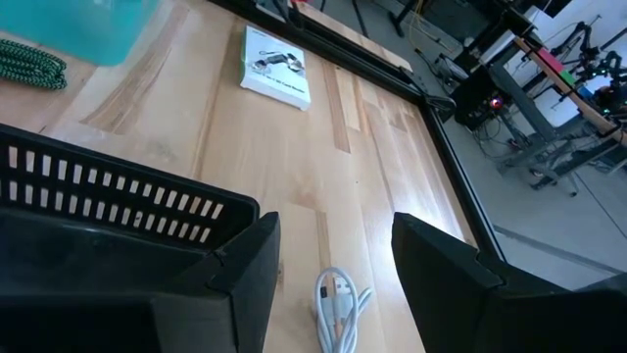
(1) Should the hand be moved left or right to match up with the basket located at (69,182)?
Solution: Left
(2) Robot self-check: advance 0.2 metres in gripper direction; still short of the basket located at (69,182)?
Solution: Nope
